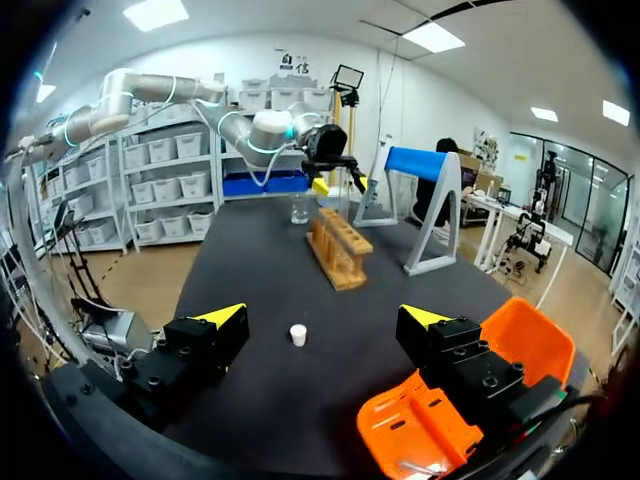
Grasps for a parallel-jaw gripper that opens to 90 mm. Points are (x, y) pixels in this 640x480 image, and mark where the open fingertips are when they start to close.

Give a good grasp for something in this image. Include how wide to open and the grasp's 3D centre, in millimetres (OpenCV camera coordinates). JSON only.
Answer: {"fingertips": [[284, 340], [313, 338]], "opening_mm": 41, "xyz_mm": [-36, 149, 268]}

